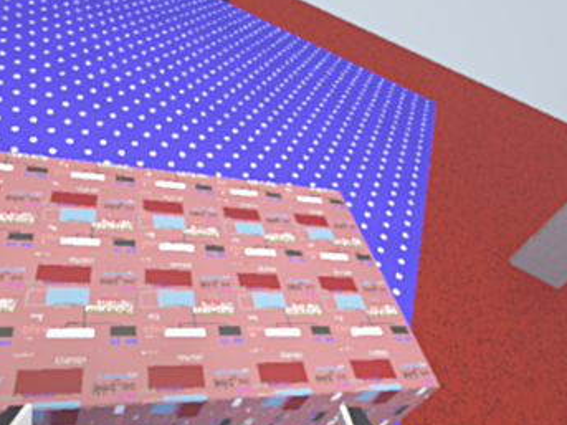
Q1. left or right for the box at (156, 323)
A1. Left

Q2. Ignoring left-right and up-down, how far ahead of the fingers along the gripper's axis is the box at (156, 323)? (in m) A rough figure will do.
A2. Approximately 0.11 m

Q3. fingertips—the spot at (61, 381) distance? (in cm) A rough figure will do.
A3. Approximately 11 cm

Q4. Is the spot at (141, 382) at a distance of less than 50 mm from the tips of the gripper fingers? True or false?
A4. False

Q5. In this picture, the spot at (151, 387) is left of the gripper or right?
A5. Left

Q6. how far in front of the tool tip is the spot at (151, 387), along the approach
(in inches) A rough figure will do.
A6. Approximately 4 in

